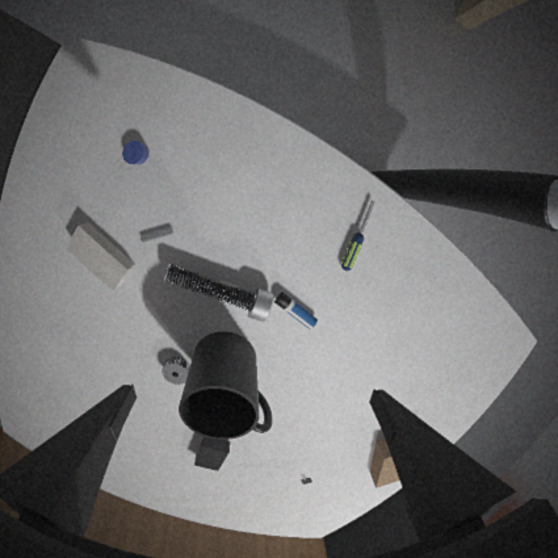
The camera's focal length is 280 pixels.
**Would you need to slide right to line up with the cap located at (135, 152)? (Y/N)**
N

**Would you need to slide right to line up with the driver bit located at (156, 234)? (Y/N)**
N

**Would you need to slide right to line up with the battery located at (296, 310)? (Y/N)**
Y

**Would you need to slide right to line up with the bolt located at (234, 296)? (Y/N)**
N

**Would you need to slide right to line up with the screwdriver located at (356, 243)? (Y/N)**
Y

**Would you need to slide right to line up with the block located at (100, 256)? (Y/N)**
N

